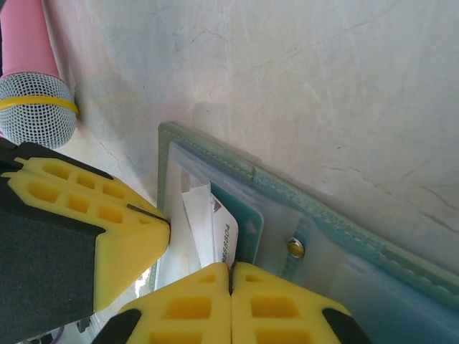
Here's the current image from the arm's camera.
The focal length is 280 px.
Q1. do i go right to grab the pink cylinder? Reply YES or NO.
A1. NO

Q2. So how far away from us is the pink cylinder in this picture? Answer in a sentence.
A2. It's 199 mm away.

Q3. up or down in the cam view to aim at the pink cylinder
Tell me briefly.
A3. Up, in its own frame.

